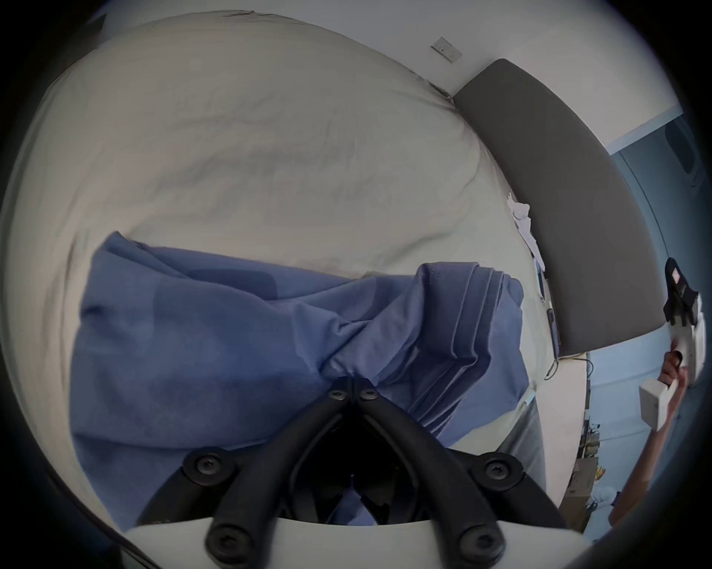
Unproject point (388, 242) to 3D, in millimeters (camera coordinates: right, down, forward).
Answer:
(28, -38, 182)

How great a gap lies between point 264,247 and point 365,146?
0.573 ft

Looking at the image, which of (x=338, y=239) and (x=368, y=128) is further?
(x=368, y=128)

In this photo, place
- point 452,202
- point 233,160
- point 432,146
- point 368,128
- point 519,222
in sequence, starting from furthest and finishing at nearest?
1. point 519,222
2. point 432,146
3. point 452,202
4. point 368,128
5. point 233,160

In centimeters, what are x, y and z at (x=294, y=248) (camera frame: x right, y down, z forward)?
(-4.2, -2.5, 13.8)

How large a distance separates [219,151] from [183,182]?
4.1 centimetres

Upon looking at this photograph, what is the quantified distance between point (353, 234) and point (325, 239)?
25 millimetres

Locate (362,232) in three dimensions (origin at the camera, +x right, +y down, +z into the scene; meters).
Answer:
(0.005, -0.044, 0.170)

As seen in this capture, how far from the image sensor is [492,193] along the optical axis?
45.0 centimetres

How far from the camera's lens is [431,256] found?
0.209 metres

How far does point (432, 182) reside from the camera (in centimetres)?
26.3

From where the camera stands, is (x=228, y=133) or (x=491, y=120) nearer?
(x=228, y=133)

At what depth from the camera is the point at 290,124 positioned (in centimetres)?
16.4

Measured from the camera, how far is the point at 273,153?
14.5 cm

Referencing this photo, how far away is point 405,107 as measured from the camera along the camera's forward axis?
1.120 ft

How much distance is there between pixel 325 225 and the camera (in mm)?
154

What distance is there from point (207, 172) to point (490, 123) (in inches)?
48.10

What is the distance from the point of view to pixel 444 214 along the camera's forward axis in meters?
0.251

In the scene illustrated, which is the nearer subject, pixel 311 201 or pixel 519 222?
pixel 311 201

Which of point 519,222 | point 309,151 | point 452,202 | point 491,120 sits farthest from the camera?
point 491,120

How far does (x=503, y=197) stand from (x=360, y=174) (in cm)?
59.2

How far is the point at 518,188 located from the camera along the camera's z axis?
655mm

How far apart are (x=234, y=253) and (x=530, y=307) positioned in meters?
0.541
